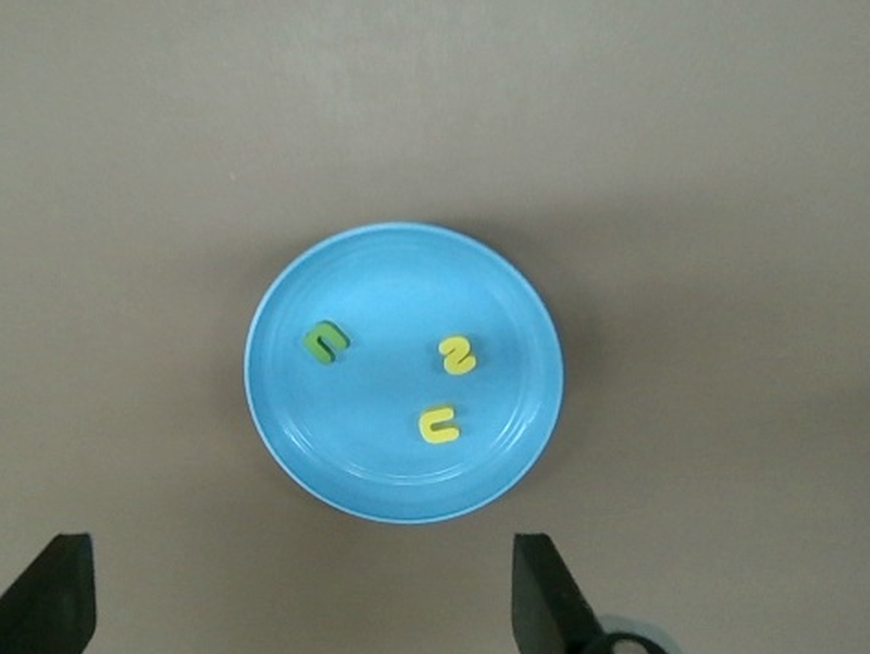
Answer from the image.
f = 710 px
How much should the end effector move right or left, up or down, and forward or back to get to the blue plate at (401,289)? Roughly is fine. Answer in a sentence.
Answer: To touch the blue plate at (401,289), the robot must shift its gripper 41 mm right, 31 mm up and 288 mm forward.
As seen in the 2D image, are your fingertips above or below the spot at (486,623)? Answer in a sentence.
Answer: In the 2D image, the fingertips are above the spot at (486,623).
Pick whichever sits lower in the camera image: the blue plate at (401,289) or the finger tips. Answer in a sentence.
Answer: In the camera image, the finger tips appear lower than the blue plate at (401,289).
